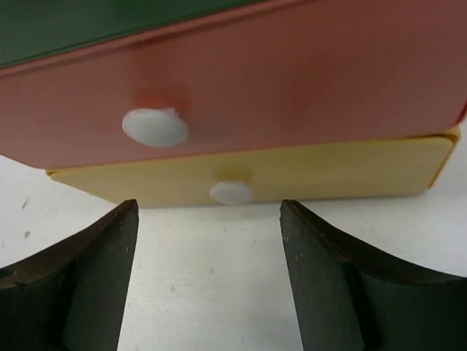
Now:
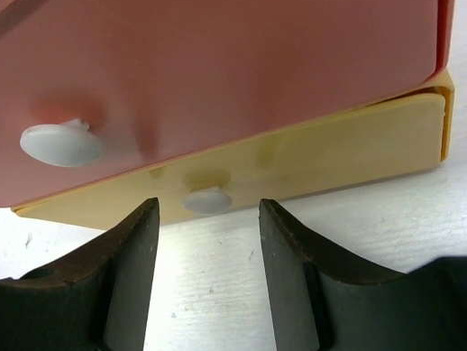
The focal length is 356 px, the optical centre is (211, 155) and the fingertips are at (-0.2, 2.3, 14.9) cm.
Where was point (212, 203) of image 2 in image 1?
[235, 194]
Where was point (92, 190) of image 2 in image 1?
[132, 167]
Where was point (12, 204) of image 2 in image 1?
[50, 167]
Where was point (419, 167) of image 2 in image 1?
[407, 192]
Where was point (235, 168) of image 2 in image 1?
[260, 169]
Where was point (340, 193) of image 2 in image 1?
[338, 202]
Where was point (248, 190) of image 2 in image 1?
[266, 189]
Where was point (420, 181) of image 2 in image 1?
[404, 203]
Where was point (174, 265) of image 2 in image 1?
[176, 245]
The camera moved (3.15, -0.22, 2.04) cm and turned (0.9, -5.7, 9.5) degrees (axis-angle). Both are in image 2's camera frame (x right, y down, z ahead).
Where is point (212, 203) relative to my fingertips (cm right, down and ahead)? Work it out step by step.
In image 1: (235, 194)
Lens distortion: small
With the camera's turn undone = (235, 194) rotated by (-0.9, 5.7, -9.5) degrees = (278, 193)
Disparity in x = 278 - 212 = 66 px
Pixels from centre = 278 - 211 = 67 px
Depth = (focal length · move right - pixels from centre · move ahead) / disparity = (356 · 3.15 - 67 · 2.04) / 66 = (1121.4 - 136.68) / 66 = 984.72 / 66 = 14.9 cm
Right of the camera = (x - centre x) · depth / focal length = (212 - 211) · 14.9 / 356 = 0.0 cm
Down from the camera = (y - centre y) · depth / focal length = (203 - 155) · 14.9 / 356 = 2.0 cm
From the fingertips = (right, down, depth) - fingertips = (0.0, 2.0, 14.9) - (-0.2, 2.3, 14.9) = (0.2, -0.3, 0.0) cm
Between the fingers? yes
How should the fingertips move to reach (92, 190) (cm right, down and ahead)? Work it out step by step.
In image 1: (132, 167)
Lens distortion: small
With the camera's turn undone = (132, 167) rotated by (-0.9, 5.7, -9.5) degrees = (172, 182)
Disparity in x = 172 - 92 = 80 px
Pixels from centre = 172 - 211 = -39 px
Depth = (focal length · move right - pixels from centre · move ahead) / disparity = (356 · 3.15 - (-39) · 2.04) / 80 = (1121.4 - (-79.56)) / 80 = 1200.96 / 80 = 15.0 cm
Right of the camera = (x - centre x) · depth / focal length = (92 - 211) · 15.0 / 356 = -5.0 cm
Down from the camera = (y - centre y) · depth / focal length = (190 - 155) · 15.0 / 356 = 1.5 cm
From the fingertips = (right, down, depth) - fingertips = (-5.0, 1.5, 15.0) - (-0.2, 2.3, 14.9) = (-4.8, -0.8, 0.1) cm
Between the fingers? maybe
